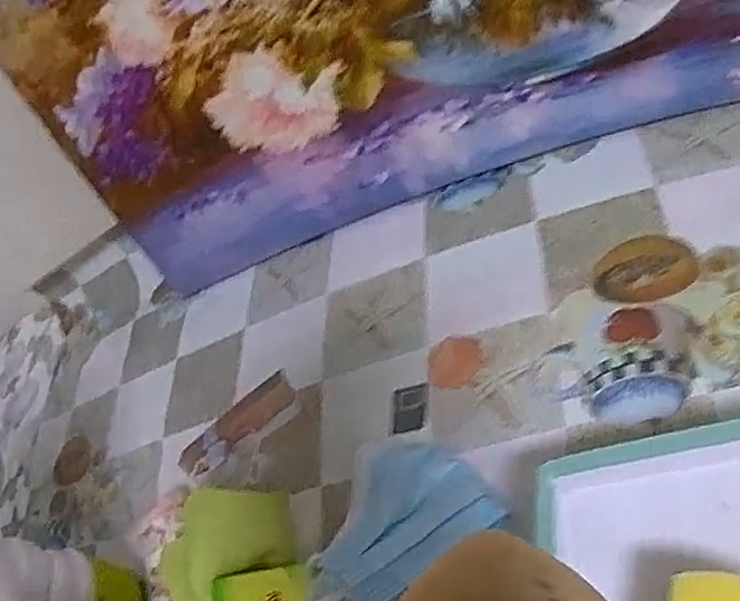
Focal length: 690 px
### What's the spatial distance between the point at [152, 538] and the point at [674, 511]?
a: 167 millimeters
b: 279 millimeters
c: 468 millimeters
d: 784 millimeters
b

### How far is the point at [587, 381] located from the point at [167, 404]?
a: 200 millimeters
b: 410 millimeters
c: 286 millimeters
d: 140 millimeters
c

### From the camera, how far is the point at [152, 538]?
a: 360 millimeters
b: 1368 millimeters
c: 877 millimeters
d: 562 millimeters
a

### What is the depth value of the point at [154, 379]?
a: 1037 millimeters
b: 476 millimeters
b

### In this picture, how far from the camera is the point at [167, 404]?
a: 257 millimeters
b: 146 millimeters
c: 83 millimeters
d: 452 millimeters
d

### Determine the distance from the point at [64, 124] to the point at [154, 379].
a: 35 millimeters
b: 109 millimeters
c: 62 millimeters
d: 193 millimeters
d

